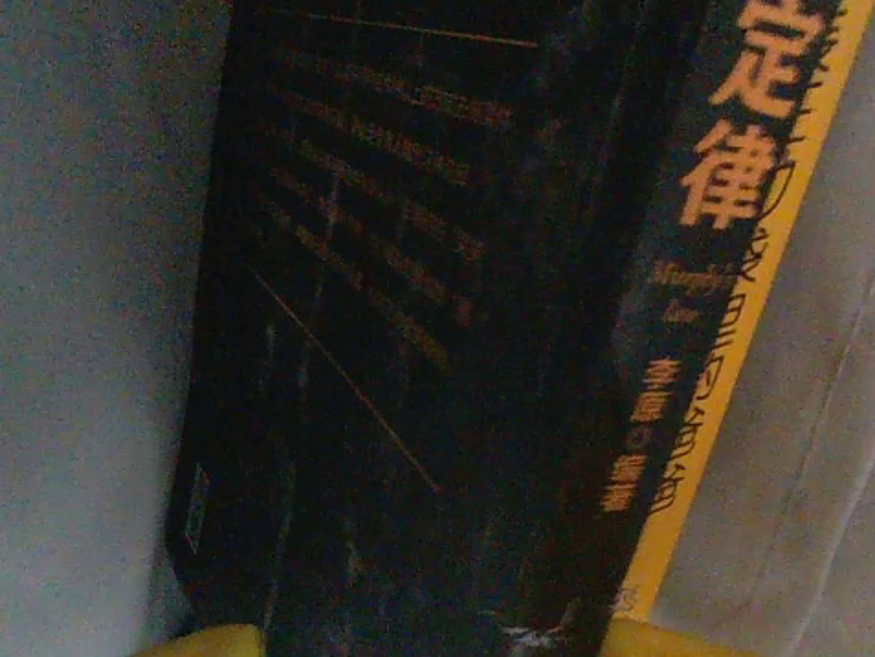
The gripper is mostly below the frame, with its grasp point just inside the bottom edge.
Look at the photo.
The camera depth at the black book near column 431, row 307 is 9.4cm.
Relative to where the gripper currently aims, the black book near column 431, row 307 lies 0.1cm to the right and 4.1cm up.
